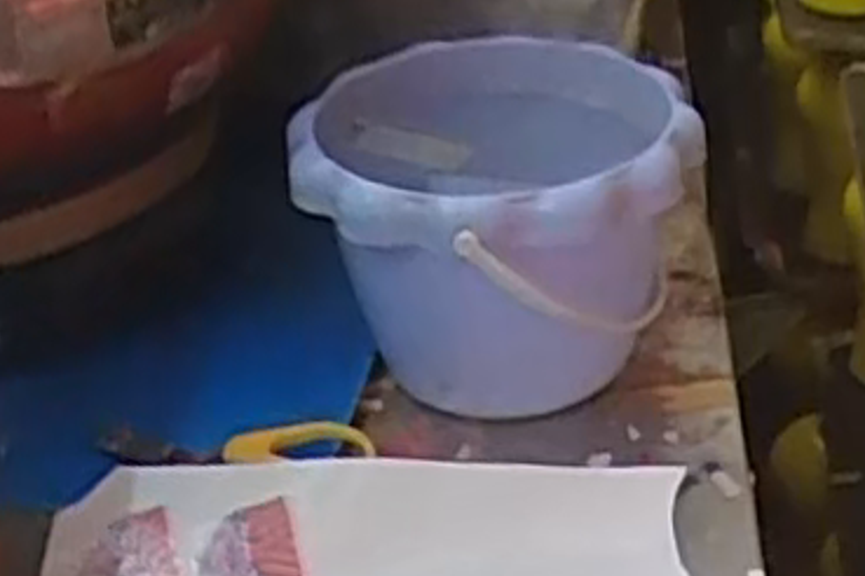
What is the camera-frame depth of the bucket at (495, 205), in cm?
60.9
